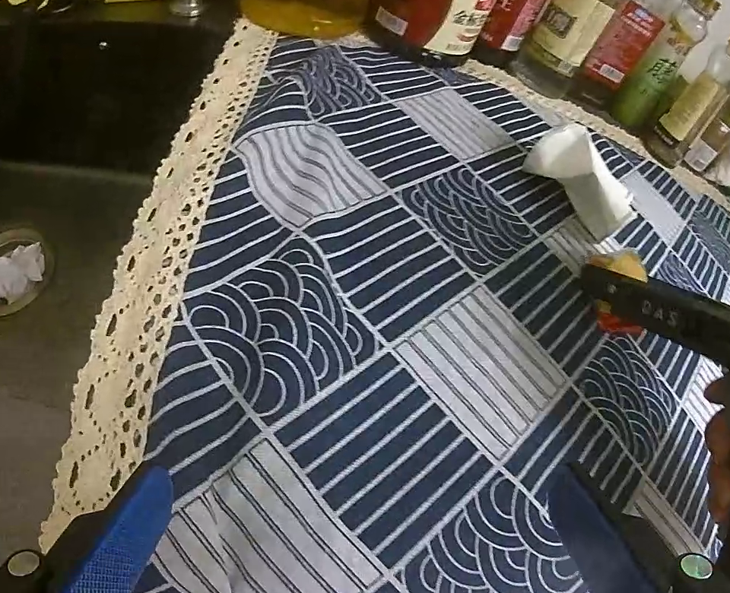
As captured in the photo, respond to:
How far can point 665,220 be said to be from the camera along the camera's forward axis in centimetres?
38.2

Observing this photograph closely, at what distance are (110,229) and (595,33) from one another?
0.51 meters

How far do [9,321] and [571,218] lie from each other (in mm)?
500

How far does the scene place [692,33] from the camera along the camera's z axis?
14.27 inches

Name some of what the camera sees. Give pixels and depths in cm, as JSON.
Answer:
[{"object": "crumpled white tissue", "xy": [11, 274], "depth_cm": 36.3}]

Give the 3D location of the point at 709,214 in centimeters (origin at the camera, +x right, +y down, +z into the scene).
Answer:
(40.6, -10.7, 44.2)

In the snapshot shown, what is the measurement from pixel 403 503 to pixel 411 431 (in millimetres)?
33

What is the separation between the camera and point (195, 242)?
0.21m

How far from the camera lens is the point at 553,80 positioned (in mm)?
414

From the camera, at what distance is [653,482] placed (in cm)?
22.1

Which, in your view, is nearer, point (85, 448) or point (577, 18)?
point (85, 448)

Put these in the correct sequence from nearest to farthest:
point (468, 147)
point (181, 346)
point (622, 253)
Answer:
point (181, 346)
point (622, 253)
point (468, 147)

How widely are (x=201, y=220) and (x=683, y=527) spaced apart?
0.32 m

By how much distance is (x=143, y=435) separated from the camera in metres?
0.16

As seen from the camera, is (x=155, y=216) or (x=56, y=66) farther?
(x=56, y=66)

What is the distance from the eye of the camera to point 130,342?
178mm

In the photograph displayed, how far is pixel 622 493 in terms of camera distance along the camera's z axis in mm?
211

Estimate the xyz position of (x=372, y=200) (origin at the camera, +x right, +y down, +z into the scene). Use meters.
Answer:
(0.004, -0.056, 0.268)
